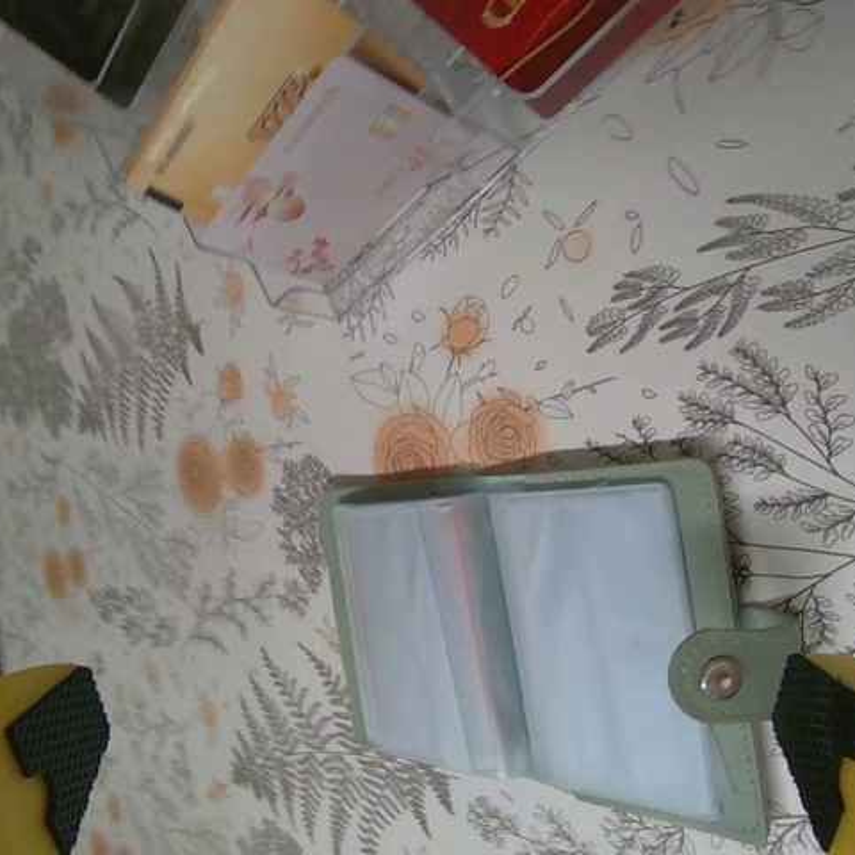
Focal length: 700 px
the card holder at [551, 624] left/right from fingers: right: 36 mm
the card holder at [551, 624] distance from lens: 213 mm
